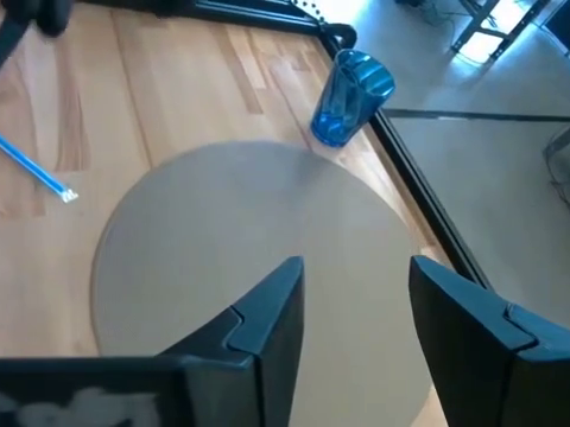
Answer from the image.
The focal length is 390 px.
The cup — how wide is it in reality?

I'd estimate 77 mm.

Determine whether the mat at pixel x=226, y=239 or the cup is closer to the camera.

The mat, I think.

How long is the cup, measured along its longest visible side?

It measures roughly 133 mm.

